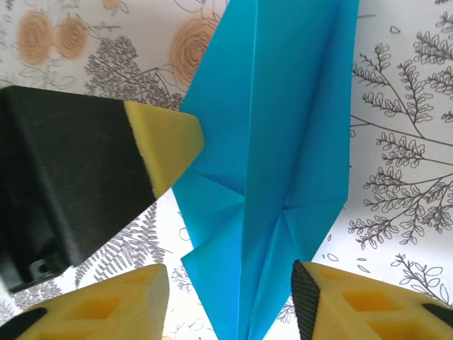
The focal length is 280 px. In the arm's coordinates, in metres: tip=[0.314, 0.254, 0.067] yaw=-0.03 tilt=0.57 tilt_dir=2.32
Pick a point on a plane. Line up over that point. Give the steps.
Plane: pixel (283, 142)
Spot straight below the gripper: (261, 246)
Error right in the image ≈ 0.012 m
Error up in the image ≈ 0.046 m
Image right, in the arm's axes = (cos(yaw), sin(yaw)) = (cos(-0.03), sin(-0.03)) = (1.000, -0.030)
Image up, in the arm's axes = (-sin(yaw), cos(yaw)) = (0.030, 1.000)
Move = error right * image right + error up * image up = 0.012 * (1.000, -0.030) + 0.046 * (0.030, 1.000) = (0.013, 0.046) m
New position = tip + move = (0.314, 0.254) + (0.013, 0.046) = (0.327, 0.300) m
Length of the move = sqrt(0.013^2 + 0.046^2) = 0.048 m
Lined up before moving (within 0.02 m)? 0.048 >= 0.02, so no
